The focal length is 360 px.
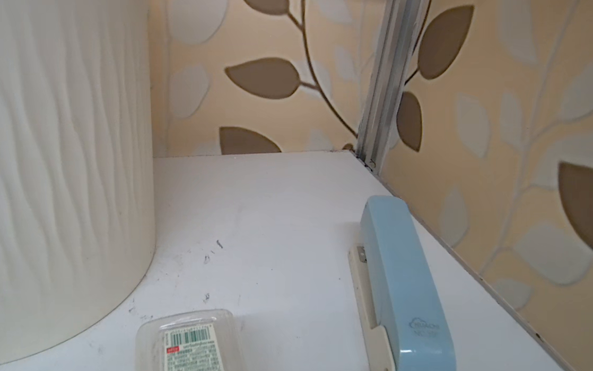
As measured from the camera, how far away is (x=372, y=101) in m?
0.579

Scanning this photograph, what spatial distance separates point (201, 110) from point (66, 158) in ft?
1.113

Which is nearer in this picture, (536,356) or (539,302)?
(536,356)

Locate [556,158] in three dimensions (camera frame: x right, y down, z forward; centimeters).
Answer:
(22.9, -2.0, 35.4)

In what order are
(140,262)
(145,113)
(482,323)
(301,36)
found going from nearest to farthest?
(145,113) → (140,262) → (482,323) → (301,36)

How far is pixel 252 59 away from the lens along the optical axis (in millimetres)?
503

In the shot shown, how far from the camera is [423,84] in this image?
0.522m

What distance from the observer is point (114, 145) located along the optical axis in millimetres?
211

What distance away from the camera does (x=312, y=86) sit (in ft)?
1.799

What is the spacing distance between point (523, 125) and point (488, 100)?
0.165 feet

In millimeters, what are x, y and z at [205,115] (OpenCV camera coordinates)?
(-134, -94, 514)

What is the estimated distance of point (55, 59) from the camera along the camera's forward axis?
0.161 metres

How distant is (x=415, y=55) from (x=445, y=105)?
94 millimetres

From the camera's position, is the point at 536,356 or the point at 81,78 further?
the point at 536,356

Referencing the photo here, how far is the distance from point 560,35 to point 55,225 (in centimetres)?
42.4

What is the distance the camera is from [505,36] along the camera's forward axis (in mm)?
401

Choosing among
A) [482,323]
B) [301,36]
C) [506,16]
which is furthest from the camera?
[301,36]

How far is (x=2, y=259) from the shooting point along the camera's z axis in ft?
0.571

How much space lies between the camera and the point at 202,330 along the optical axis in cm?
17.9

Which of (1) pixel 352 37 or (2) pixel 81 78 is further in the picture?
(1) pixel 352 37

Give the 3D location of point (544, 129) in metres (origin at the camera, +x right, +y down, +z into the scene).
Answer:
(0.225, -0.046, 0.363)

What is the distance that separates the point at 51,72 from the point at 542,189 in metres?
0.404

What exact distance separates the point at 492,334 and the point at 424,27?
0.379 m
